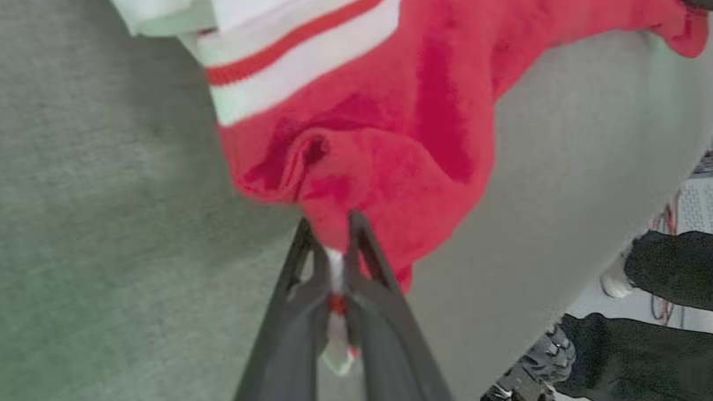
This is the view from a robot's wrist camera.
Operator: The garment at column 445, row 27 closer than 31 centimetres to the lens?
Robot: Yes.
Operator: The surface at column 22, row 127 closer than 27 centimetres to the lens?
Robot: Yes.
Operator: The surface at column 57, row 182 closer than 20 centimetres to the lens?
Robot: Yes.
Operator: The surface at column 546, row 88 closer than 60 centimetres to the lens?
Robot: Yes.
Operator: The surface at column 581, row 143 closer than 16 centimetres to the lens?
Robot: No.
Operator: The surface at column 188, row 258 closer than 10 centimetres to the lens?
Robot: No.
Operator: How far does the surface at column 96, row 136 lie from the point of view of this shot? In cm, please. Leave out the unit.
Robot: 12.1
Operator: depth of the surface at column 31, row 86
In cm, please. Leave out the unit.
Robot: 11.1
